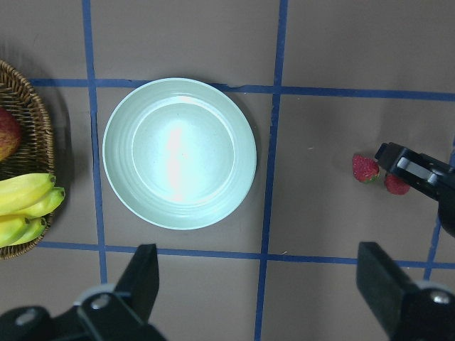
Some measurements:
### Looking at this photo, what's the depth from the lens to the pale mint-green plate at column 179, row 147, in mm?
It's about 435 millimeters away.

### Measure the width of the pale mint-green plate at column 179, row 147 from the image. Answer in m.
0.192 meters

